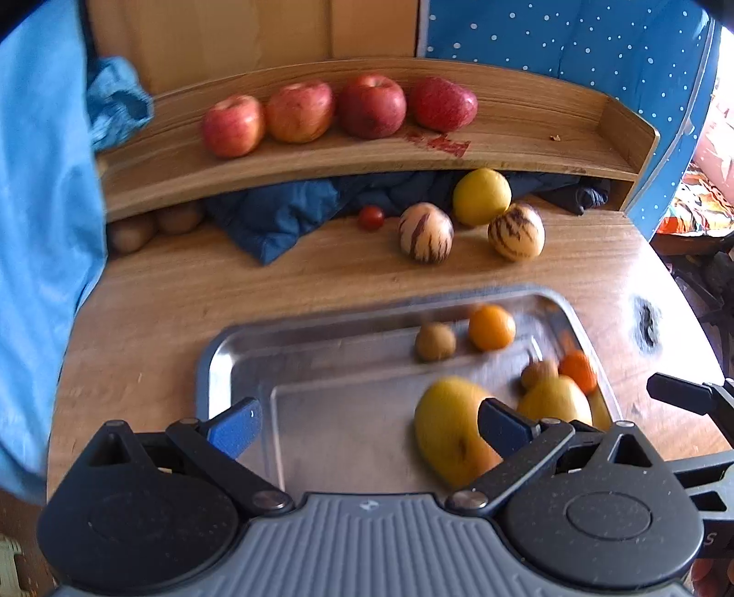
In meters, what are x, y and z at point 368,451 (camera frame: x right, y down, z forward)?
(-0.001, 0.086, 0.208)

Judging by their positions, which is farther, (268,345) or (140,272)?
(140,272)

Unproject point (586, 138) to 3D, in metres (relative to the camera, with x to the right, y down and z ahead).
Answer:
(0.292, -0.241, 0.341)

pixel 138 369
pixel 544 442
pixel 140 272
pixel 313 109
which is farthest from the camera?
pixel 140 272

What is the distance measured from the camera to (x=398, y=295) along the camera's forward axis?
279 millimetres

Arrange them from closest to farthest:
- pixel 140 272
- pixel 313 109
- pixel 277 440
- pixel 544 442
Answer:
pixel 544 442, pixel 277 440, pixel 313 109, pixel 140 272

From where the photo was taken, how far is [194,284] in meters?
0.281

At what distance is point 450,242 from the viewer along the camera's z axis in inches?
10.97

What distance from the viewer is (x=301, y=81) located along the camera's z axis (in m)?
0.284

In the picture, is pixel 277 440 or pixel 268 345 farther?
pixel 268 345

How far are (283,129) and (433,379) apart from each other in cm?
24.9

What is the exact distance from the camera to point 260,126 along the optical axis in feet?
0.865

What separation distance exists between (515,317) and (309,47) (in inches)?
13.23

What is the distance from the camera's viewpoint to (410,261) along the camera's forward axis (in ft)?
0.981

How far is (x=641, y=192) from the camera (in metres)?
0.413

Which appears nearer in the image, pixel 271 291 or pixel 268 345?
pixel 268 345

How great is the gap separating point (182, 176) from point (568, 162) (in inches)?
15.72

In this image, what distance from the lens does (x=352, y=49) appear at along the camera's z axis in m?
0.274

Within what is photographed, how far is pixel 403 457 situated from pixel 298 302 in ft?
0.477

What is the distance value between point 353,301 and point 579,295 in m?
0.215

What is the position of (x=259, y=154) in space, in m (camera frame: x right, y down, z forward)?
(-0.104, -0.155, 0.283)

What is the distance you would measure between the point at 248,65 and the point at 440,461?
1.316 ft

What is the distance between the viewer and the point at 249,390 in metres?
0.228
